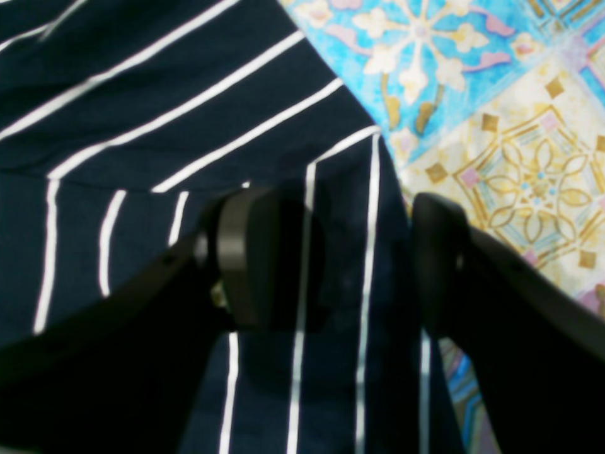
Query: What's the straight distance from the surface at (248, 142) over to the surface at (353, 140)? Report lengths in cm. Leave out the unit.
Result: 4.5
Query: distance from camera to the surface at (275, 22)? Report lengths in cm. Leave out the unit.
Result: 14.9
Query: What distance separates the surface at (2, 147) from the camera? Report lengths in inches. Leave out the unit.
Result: 6.0
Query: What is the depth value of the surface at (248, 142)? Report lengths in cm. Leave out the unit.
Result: 15.0
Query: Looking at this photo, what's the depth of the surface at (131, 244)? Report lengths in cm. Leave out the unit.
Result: 15.1
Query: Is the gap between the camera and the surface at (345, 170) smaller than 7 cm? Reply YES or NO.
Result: NO
